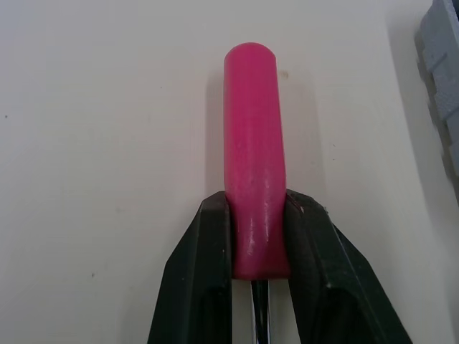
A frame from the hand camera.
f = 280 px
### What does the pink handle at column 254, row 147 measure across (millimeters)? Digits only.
19

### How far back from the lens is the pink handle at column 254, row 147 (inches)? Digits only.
3.5

